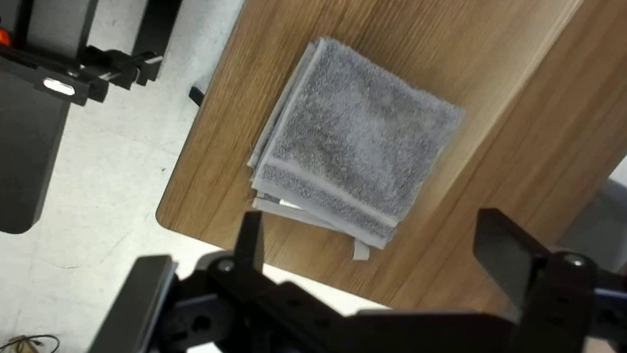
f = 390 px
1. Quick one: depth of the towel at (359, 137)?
The towel at (359, 137) sits about 388 millimetres away.
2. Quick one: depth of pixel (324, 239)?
Pixel (324, 239) sits about 450 millimetres away.
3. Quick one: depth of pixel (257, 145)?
Pixel (257, 145) sits about 397 millimetres away.
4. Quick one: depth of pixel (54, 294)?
Pixel (54, 294) sits about 1299 millimetres away.
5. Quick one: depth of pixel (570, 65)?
Pixel (570, 65) sits about 402 millimetres away.
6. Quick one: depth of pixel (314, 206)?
Pixel (314, 206) sits about 408 millimetres away.
